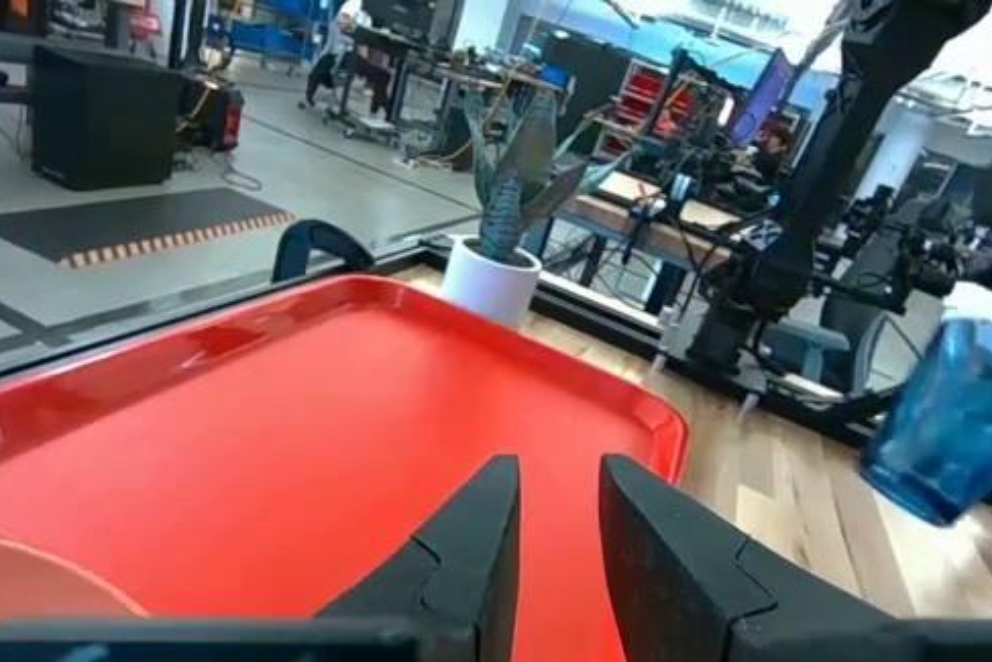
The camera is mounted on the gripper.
gripper advance needed to reach the tray @ column 223, row 461: 241 millimetres
lateral correction for the cup @ column 960, row 428: Right
the tray @ column 223, row 461 horizontal side vs hand: Left
